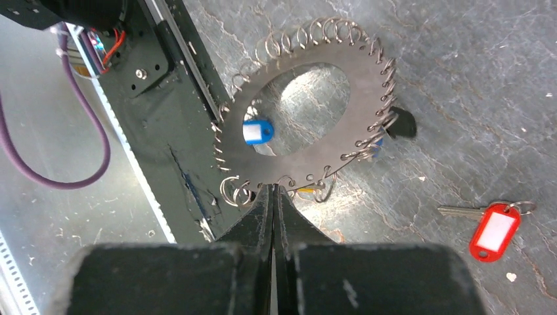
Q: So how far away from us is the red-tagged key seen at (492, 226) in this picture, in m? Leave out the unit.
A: 0.211
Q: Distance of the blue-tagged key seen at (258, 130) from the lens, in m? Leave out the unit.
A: 0.257
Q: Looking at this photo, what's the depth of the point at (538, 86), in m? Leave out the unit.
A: 0.191
